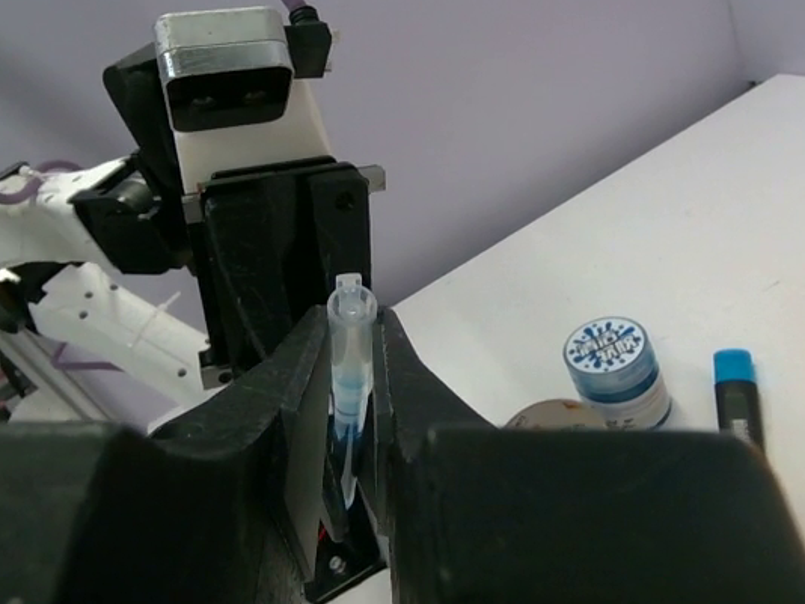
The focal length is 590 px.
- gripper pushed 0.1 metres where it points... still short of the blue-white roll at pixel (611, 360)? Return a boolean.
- true
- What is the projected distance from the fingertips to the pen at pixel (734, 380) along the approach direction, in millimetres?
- In the gripper's forward direction, the gap from the tips to the pen at pixel (734, 380) measures 119 millimetres.
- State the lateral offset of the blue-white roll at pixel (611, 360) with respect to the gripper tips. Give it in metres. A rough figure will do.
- The side-to-side move that centers the gripper on the blue-white roll at pixel (611, 360) is 0.18 metres to the right.
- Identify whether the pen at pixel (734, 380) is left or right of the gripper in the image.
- To center on the pen at pixel (734, 380), the arm must translate right.
